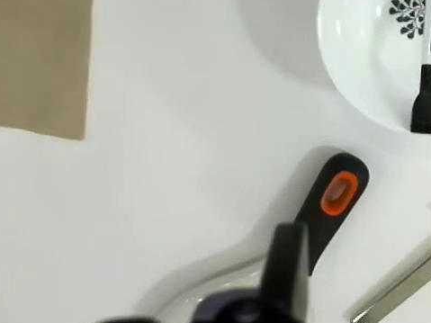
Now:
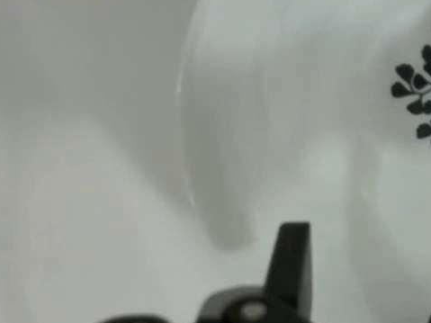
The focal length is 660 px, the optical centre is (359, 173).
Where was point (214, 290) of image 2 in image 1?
[291, 113]
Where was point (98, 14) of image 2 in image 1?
out of view
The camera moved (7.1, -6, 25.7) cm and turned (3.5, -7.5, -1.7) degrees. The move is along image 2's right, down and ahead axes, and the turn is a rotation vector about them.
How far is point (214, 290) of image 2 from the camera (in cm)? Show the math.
Same point in image 1: (291, 113)
Lens distortion: small
Without the rotation = (291, 113) rotated by (-3.5, 7.5, 1.7) degrees = (379, 153)
Disparity in x = 379 - 214 = 165 px
Pixels from centre = 379 - 359 = 20 px
Depth = (focal length * move right - pixels from centre * move ahead) / disparity = (660 * 7.1 - 20 * 25.7) / 165 = (4686 - 514) / 165 = 4172 / 165 = 25.3 cm
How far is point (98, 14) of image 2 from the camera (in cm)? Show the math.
Same point in image 1: out of view, so can't triangulate
Depth ≈ 21.8 cm
